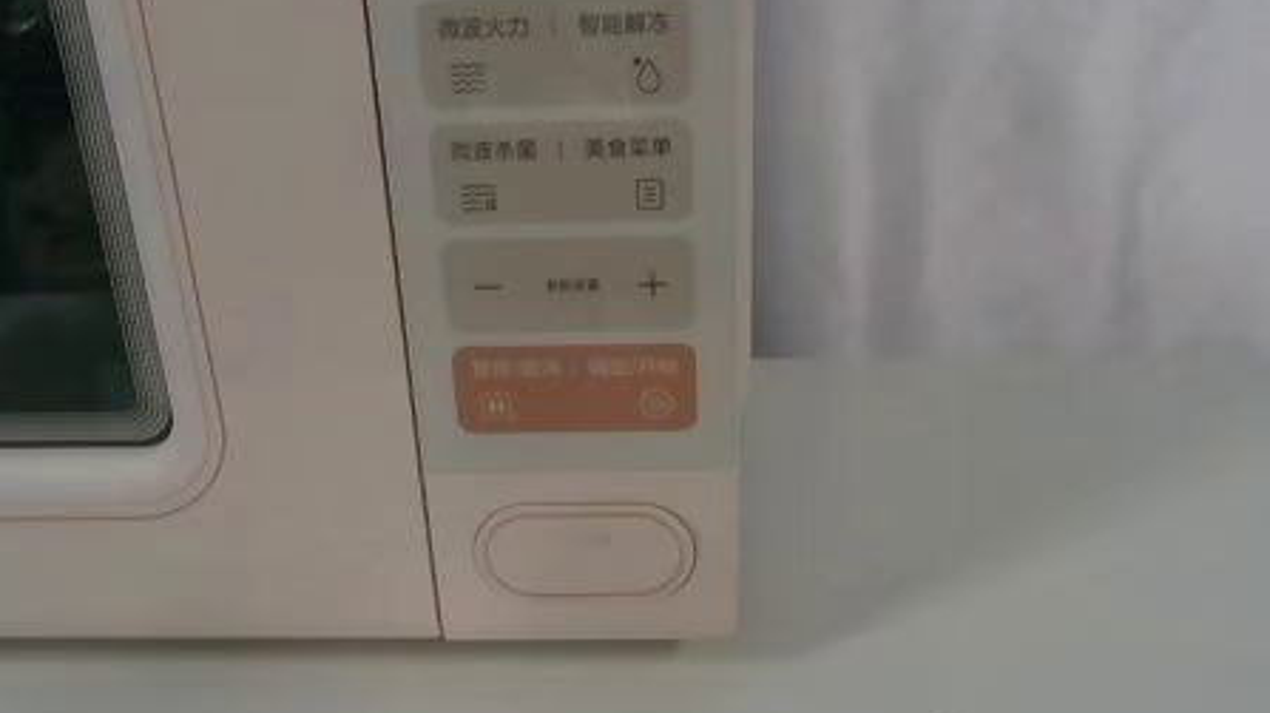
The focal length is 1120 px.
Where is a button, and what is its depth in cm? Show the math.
Location: (538, 549)
Endpoints: (478, 552), (694, 552)
Span in the image = 694 - 478 = 216 px
True span ≈ 5.7 cm
Depth = focal length × true span / span in the image = 1120 × 5.7 / 216 = 29.6 cm
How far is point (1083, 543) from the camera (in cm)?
37.2
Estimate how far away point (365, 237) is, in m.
0.261
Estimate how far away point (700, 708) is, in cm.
30.1
